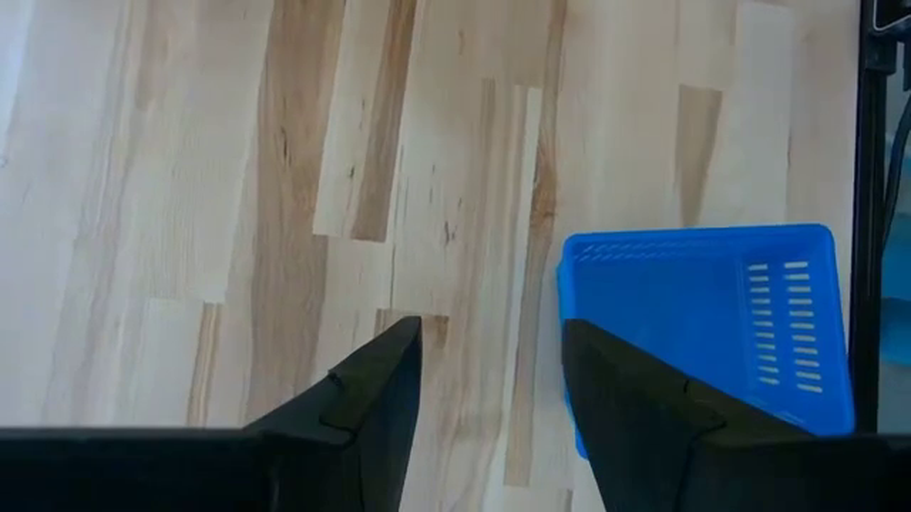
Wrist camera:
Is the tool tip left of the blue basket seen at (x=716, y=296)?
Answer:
yes
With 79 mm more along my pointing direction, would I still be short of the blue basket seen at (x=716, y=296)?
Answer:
yes
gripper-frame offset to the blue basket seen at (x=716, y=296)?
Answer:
right by 157 mm, down by 69 mm and forward by 177 mm
